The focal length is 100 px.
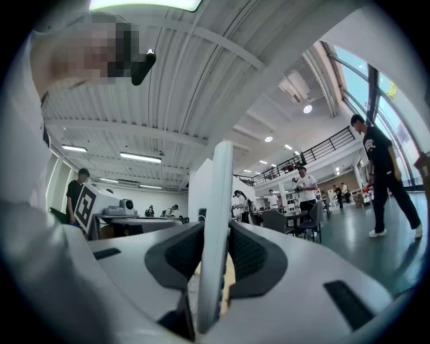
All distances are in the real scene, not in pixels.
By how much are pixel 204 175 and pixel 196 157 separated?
3.698 feet

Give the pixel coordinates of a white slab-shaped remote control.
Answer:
(216, 221)

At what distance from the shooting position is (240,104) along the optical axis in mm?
1482

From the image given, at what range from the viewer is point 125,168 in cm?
345.2

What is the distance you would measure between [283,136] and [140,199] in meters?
8.939

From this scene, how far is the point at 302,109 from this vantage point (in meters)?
4.099

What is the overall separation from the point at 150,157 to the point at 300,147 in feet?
23.384

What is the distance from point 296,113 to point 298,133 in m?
1.241

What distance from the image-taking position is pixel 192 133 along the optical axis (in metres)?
2.278

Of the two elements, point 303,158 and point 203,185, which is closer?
point 203,185

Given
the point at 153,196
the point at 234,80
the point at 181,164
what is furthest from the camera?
the point at 153,196

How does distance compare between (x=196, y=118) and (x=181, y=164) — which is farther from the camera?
(x=181, y=164)

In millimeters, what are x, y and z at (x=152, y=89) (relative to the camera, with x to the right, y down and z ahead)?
(-1037, -1327, 1182)

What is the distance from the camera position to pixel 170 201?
4936 mm

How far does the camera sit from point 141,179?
4.178 metres

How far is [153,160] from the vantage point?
2492mm

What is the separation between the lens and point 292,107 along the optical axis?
167.10 inches

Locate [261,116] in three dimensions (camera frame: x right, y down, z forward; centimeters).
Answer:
(253.3, -320.7, 508.6)
